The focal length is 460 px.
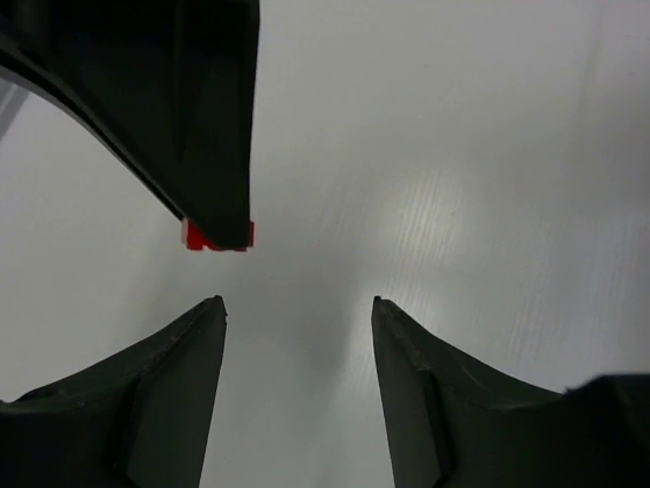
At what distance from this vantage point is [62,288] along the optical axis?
0.42 m

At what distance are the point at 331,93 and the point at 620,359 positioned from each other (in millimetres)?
334

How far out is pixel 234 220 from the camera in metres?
0.15

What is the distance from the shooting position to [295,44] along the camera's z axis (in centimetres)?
48.5

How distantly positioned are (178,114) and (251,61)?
0.095 ft

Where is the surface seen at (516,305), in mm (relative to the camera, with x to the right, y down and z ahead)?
(146, 47, 347)

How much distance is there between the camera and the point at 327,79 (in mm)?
461

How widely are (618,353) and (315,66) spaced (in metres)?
0.37

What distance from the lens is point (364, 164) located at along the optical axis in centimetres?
41.6

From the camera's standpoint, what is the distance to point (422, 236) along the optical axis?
0.38m

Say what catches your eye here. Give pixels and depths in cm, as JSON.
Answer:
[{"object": "red lego", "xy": [194, 238], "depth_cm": 15.9}]

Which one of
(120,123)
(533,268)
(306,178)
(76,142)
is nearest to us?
(120,123)

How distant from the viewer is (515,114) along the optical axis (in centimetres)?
41.0

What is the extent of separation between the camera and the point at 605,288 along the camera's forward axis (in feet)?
1.12

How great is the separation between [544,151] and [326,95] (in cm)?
20.8

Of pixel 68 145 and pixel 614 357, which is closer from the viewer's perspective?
pixel 614 357

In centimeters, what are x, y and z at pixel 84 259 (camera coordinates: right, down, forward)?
(-23.1, 1.5, 43.0)

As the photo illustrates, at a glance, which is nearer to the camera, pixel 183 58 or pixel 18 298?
pixel 183 58
